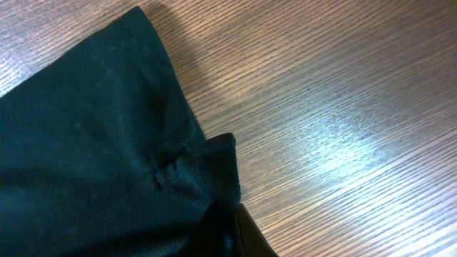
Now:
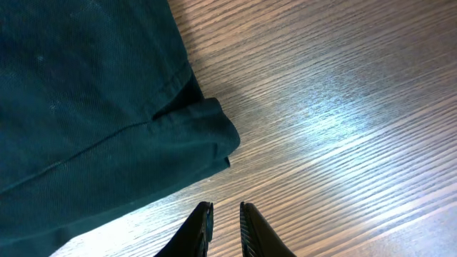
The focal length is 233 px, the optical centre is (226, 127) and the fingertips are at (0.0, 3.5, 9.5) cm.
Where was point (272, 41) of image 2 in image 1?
[269, 100]
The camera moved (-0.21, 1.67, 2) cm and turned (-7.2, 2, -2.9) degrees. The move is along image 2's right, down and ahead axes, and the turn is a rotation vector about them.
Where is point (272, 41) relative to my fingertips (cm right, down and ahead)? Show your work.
Match in image 1: (269, 100)
Lens distortion: small
Corrected for the turn = (269, 100) rotated by (7.2, -2, 2.9) degrees = (264, 72)
Shift in y = 72 − 41 = 31 px
Pixels from centre = 72 − 127 = -55 px
Depth = (focal length × move down − pixels from centre × move ahead) ÷ shift = (233 × 1.67 − (-55) × 2) ÷ 31 = (389.11 − (-110)) ÷ 31 = 499.11 ÷ 31 = 16.1 cm
Right of the camera = (x − centre x) × depth ÷ focal length = (272 − 226) × 16.1 ÷ 233 = 3.2 cm
Down from the camera = (y − centre y) × depth ÷ focal length = (41 − 127) × 16.1 ÷ 233 = -5.9 cm
Offset = (right, down, depth) − fingertips = (3.2, -5.9, 16.1) − (0.0, 3.5, 9.5) = (3.2, -9.4, 6.6) cm
Between the fingers? no
